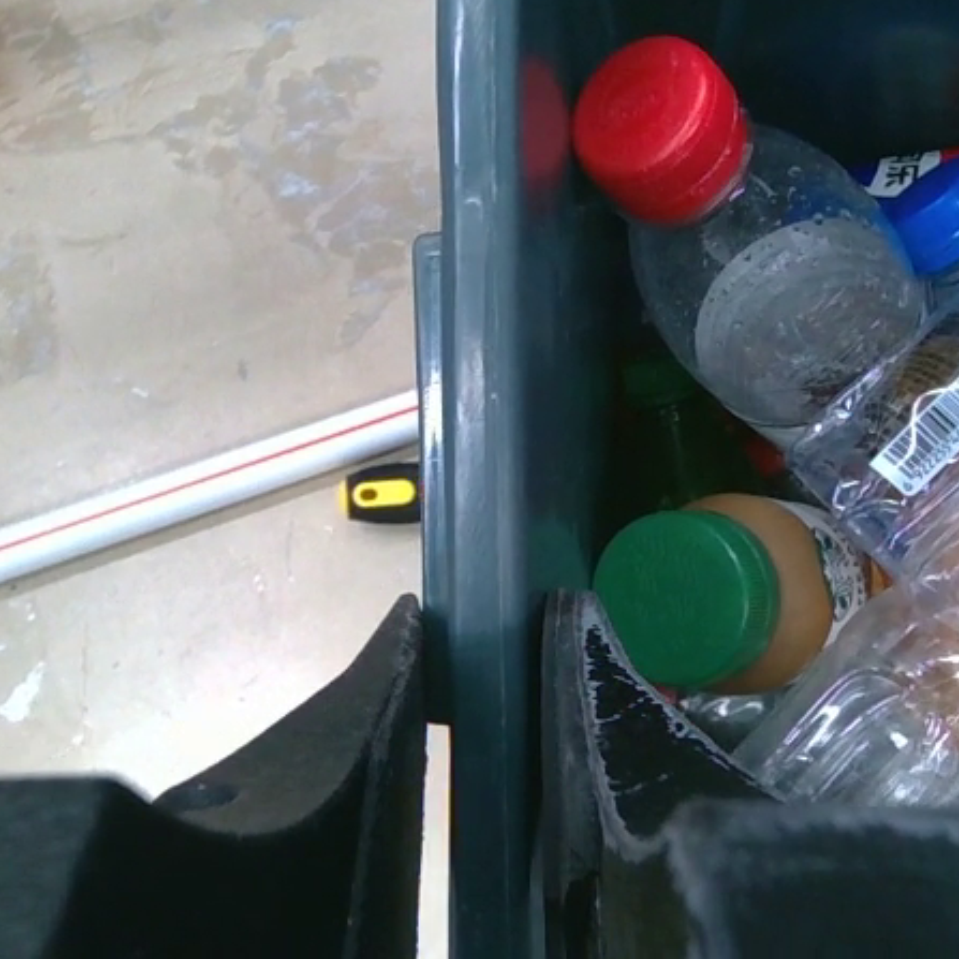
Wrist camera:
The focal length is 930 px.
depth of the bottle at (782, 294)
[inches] approximately 8.2 inches
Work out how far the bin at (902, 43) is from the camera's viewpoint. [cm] approximately 23.1 centimeters
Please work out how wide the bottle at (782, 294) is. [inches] approximately 2.1 inches
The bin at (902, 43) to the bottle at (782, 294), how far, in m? approximately 0.080 meters
